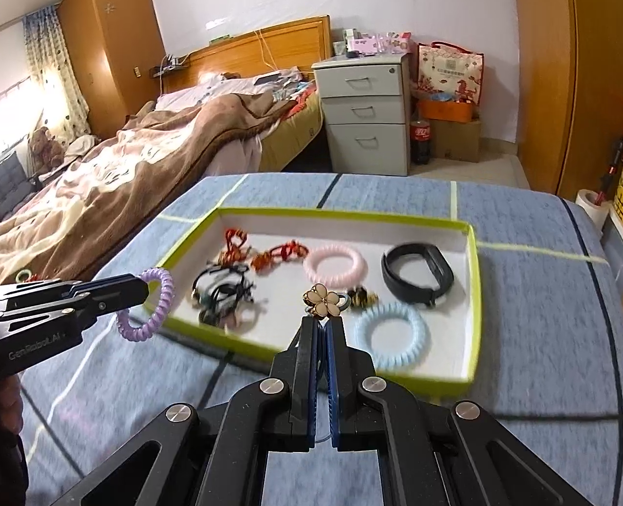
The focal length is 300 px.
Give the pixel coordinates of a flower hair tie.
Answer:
(323, 302)

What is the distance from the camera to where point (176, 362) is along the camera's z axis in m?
0.220

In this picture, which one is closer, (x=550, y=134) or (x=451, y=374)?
(x=451, y=374)

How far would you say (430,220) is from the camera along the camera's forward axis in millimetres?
251

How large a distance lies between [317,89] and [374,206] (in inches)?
43.77

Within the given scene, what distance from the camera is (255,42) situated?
4.910 ft

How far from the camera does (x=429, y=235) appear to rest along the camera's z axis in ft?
0.847

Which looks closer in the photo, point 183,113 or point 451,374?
point 451,374

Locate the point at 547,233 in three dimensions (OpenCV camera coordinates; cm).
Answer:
(24.9, -2.1, 24.4)

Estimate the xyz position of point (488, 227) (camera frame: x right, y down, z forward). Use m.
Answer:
(0.183, -0.026, 0.271)

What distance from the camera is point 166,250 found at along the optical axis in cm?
34.6

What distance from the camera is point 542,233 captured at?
24.5 centimetres

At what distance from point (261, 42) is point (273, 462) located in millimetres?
1963

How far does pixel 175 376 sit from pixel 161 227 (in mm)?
251

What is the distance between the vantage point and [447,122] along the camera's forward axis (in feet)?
4.236

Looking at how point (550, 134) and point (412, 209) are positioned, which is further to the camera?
point (550, 134)

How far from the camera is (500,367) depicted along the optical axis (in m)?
0.165

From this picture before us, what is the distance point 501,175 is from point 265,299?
4.836 ft
